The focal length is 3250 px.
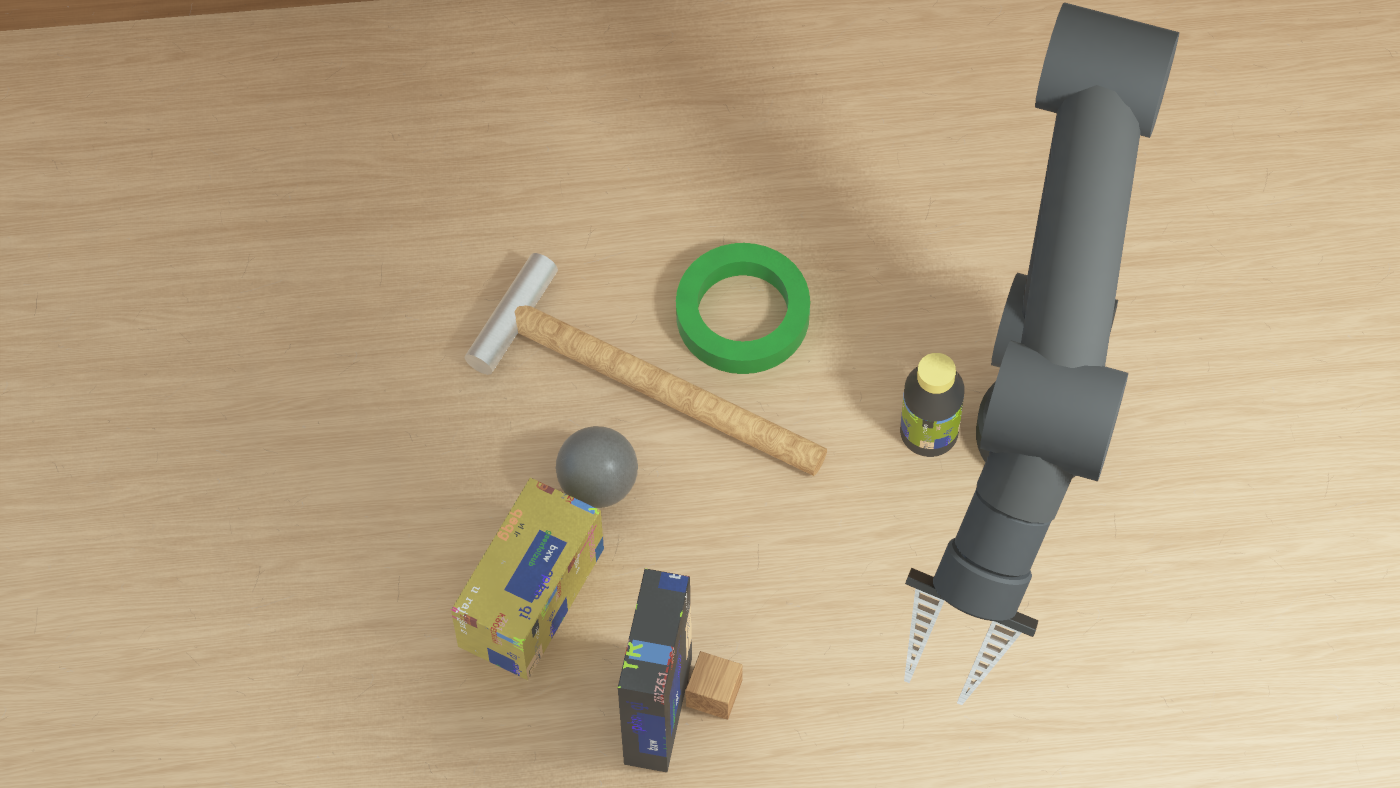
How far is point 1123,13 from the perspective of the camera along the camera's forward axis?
9.414 feet

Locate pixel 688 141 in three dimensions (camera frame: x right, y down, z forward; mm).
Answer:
(-10, -219, 2813)

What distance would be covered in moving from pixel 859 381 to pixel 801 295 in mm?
87

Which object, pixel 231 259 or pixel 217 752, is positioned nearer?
pixel 217 752

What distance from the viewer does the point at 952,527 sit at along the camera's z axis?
8.673 ft

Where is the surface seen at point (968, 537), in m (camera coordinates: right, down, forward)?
(0.180, 0.096, 2.179)

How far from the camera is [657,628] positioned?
242.8 cm

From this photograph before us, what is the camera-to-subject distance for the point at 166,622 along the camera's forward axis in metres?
2.61

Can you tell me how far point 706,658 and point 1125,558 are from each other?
0.35m

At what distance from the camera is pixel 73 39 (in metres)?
2.87

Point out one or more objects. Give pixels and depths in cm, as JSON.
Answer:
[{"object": "block", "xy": [714, 685], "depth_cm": 254.5}, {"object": "box", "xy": [655, 670], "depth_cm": 241.3}]

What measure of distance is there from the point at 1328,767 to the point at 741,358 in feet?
1.90

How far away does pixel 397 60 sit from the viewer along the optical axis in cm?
285.3

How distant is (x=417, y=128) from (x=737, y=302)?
0.33m

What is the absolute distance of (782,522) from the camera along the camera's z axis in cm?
264.7

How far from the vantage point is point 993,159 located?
2802 mm

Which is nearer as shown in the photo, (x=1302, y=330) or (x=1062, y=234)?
(x=1062, y=234)

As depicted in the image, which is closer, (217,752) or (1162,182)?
(217,752)
